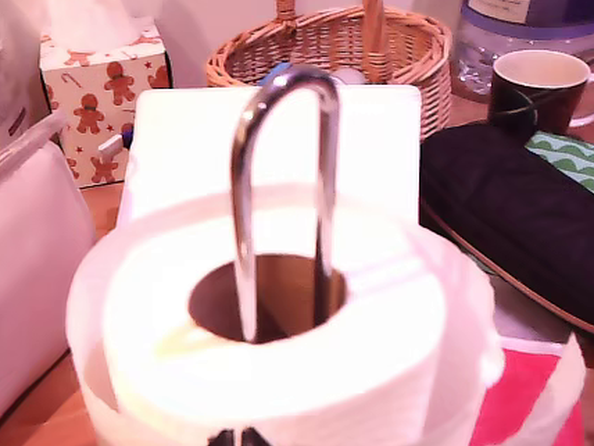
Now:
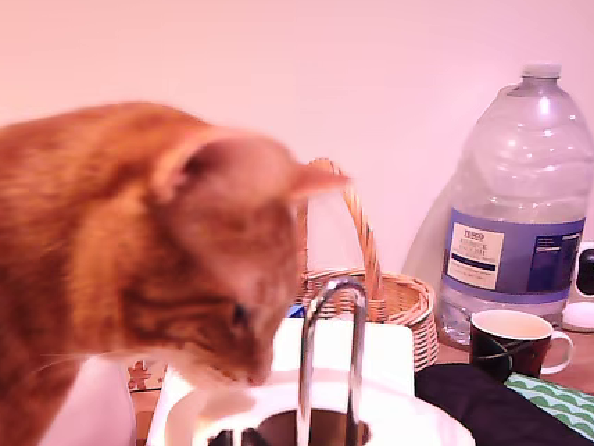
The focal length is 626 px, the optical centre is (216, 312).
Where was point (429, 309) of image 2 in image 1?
[443, 57]
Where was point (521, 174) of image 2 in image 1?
out of view
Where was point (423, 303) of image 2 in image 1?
[437, 50]
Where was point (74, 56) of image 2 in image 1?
out of view
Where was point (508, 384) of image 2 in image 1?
[530, 146]
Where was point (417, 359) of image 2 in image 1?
[425, 123]
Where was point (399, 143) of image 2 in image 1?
out of view
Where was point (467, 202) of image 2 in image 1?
out of view
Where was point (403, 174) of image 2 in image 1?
out of view
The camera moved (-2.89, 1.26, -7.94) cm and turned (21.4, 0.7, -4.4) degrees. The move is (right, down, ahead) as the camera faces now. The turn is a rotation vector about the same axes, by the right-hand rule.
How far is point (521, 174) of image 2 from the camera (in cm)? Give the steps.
Match in image 1: out of view, so can't triangulate
Depth by eye ≈ 72.6 cm
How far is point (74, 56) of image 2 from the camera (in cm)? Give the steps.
Match in image 1: out of view, so can't triangulate
Depth by eye ≈ 65.2 cm
